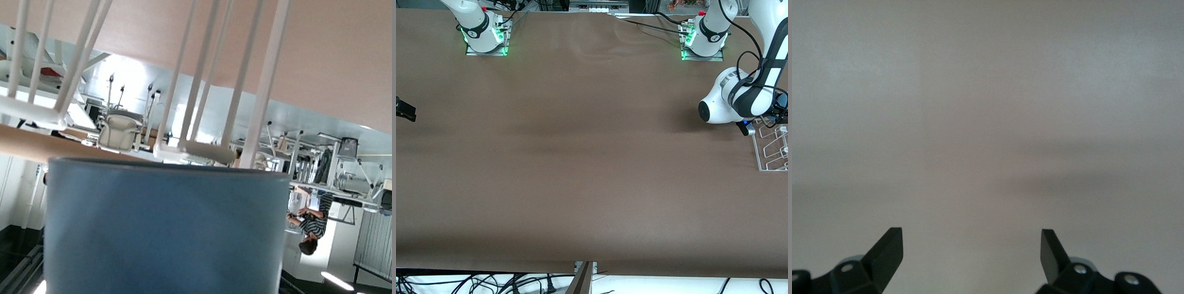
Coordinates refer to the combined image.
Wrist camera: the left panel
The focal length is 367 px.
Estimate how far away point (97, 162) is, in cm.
9.4
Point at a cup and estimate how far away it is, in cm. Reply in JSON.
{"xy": [163, 266], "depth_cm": 9.2}
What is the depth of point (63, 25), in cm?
50.8
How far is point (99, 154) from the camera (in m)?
0.169
